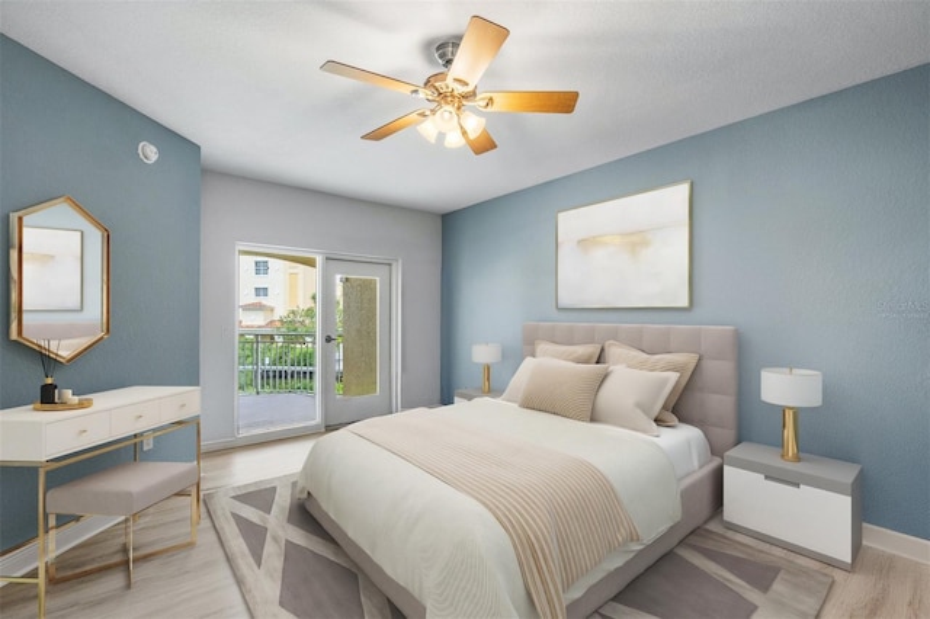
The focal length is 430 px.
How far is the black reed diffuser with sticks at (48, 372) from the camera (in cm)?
229.3
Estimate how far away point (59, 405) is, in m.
2.08
